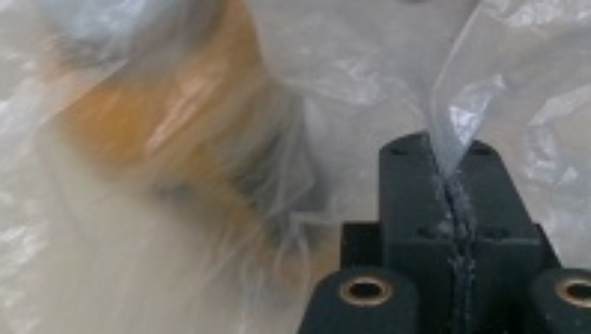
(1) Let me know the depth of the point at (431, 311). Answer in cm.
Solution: 8.2 centimeters
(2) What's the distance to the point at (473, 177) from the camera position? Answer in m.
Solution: 0.100 meters
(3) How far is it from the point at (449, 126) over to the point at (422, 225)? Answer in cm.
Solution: 3.9 centimeters
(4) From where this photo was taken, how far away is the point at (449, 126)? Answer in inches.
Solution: 4.7 inches
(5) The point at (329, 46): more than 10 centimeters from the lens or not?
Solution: yep
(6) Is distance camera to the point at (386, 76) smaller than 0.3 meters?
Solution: yep
